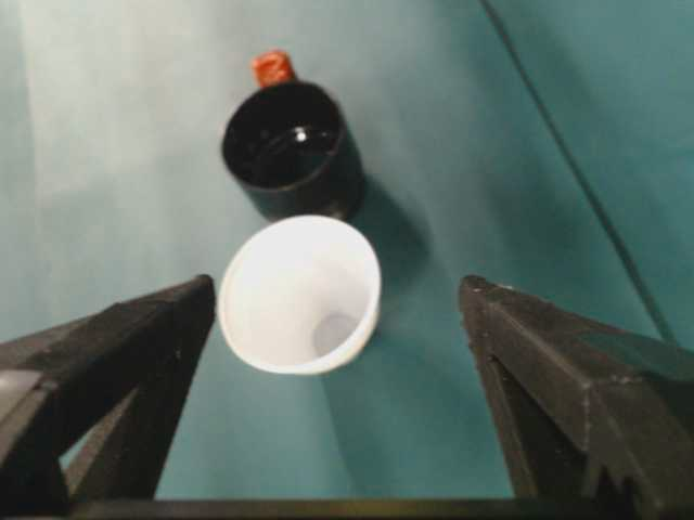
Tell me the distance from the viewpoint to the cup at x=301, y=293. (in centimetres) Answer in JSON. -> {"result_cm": 38.2}
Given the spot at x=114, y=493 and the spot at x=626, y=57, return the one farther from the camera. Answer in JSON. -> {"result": "spot at x=626, y=57"}
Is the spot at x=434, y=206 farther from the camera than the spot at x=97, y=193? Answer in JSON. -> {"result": false}
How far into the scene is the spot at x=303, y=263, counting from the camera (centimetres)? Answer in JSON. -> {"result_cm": 36.8}
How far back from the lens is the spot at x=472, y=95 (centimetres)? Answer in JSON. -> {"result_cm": 42.6}
